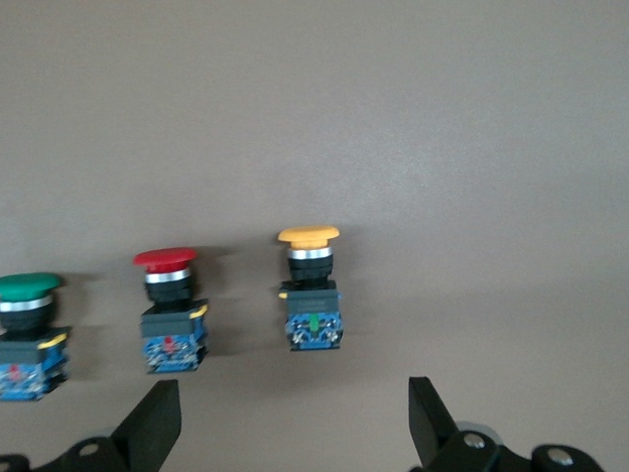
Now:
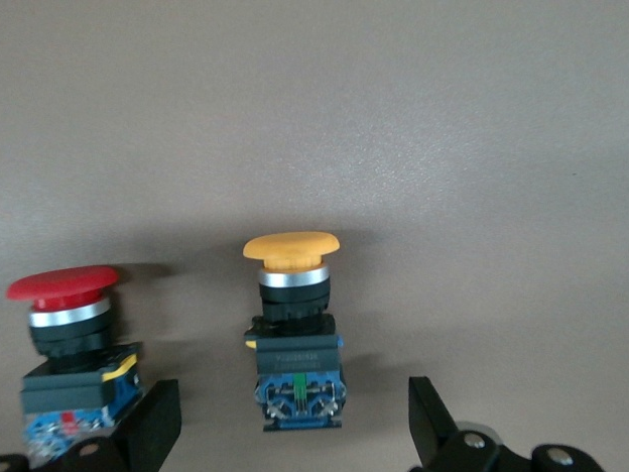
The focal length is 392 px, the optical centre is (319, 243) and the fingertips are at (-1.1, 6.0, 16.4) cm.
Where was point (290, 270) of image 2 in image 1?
[308, 248]
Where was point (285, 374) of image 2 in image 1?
[305, 314]
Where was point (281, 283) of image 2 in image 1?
[303, 256]
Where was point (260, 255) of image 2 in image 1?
[289, 239]
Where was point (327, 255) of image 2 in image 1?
[331, 239]
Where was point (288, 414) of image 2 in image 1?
[306, 340]
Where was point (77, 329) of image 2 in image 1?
[173, 285]
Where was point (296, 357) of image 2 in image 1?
[311, 303]
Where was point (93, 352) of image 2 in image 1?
[183, 300]
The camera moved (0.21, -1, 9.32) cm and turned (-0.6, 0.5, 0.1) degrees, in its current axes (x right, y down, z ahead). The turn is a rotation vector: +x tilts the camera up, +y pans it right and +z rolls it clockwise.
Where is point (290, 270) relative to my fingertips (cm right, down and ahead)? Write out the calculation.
In image 1: (308, 248)
Lens distortion: small
Corrected for the turn = (308, 248) rotated by (0.6, -0.5, -0.1) degrees = (305, 244)
Parallax in y = 244 - 270 = -26 px
Pixels from centre = 244 - 243 = 1 px
Depth = (focal length * move down - pixels from centre * move ahead) / parallax = (392 * (-1) - 1 * 9.32) / (-26) = (-392 - 9.32) / (-26) = -401.32 / (-26) = 15.4 cm
Right of the camera = (x - centre x) * depth / focal length = (290 - 319) * 15.4 / 392 = -1.1 cm
Down from the camera = (y - centre y) * depth / focal length = (270 - 243) * 15.4 / 392 = 1.1 cm
Offset = (right, down, depth) - fingertips = (-1.1, 1.1, 15.4) - (-1.1, 6.0, 16.4) = (0.0, -4.9, -1.0) cm
Would closing now pinch that exact spot? no
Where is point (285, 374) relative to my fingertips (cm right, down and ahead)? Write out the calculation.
In image 1: (305, 314)
Lens distortion: small
Corrected for the turn = (305, 314) rotated by (0.6, -0.5, -0.1) degrees = (302, 310)
Parallax in y = 310 - 374 = -64 px
Pixels from centre = 310 - 243 = 67 px
Depth = (focal length * move down - pixels from centre * move ahead) / parallax = (392 * (-1) - 67 * 9.32) / (-64) = (-392 - 624.44) / (-64) = -1016.44 / (-64) = 15.9 cm
Right of the camera = (x - centre x) * depth / focal length = (285 - 319) * 15.9 / 392 = -1.4 cm
Down from the camera = (y - centre y) * depth / focal length = (374 - 243) * 15.9 / 392 = 5.3 cm
Offset = (right, down, depth) - fingertips = (-1.4, 5.3, 15.9) - (-1.1, 6.0, 16.4) = (-0.3, -0.7, -0.5) cm
Would closing now pinch that exact spot? yes
